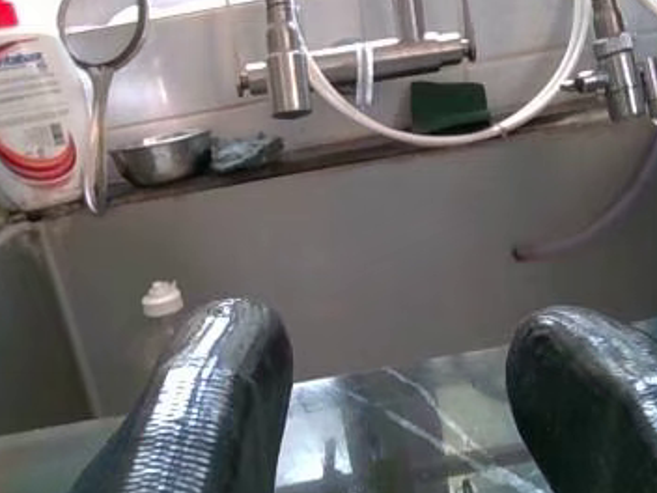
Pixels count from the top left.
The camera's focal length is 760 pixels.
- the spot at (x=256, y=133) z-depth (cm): 63
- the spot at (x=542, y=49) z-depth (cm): 63
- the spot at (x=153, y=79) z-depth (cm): 63
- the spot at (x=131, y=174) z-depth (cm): 60
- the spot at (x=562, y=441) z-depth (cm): 9
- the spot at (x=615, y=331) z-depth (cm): 8
